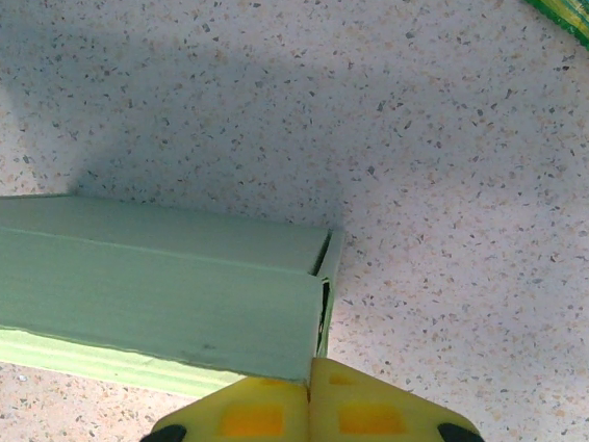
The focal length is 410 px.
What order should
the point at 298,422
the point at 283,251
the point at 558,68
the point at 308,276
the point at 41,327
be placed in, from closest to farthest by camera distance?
the point at 298,422 < the point at 41,327 < the point at 308,276 < the point at 283,251 < the point at 558,68

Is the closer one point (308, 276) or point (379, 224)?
point (308, 276)

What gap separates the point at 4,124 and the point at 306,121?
16.9cm

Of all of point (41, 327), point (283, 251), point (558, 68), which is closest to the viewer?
point (41, 327)

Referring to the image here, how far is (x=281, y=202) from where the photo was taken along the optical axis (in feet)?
0.696

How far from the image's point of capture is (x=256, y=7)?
207 millimetres

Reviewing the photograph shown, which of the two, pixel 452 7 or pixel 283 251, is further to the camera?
pixel 452 7

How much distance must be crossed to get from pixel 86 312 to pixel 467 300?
0.577ft

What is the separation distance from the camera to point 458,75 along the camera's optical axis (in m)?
0.196

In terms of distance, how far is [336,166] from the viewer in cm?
20.7

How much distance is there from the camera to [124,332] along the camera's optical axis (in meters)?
0.084

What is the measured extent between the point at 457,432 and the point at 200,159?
0.606 feet

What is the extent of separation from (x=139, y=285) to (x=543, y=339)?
19.6 cm

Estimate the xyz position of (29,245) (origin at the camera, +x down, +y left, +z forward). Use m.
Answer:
(0.007, 0.073, 0.113)

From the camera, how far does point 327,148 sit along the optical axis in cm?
20.7

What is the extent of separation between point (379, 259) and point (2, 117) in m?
0.221

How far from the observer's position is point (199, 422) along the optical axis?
64mm

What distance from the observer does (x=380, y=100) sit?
0.663 feet

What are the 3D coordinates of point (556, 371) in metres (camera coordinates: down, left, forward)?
(0.076, -0.132, 0.199)

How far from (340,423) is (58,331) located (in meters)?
0.060

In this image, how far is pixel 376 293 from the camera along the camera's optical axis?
0.684 ft

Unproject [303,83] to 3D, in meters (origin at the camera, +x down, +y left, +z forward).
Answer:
(-0.069, -0.005, 0.207)
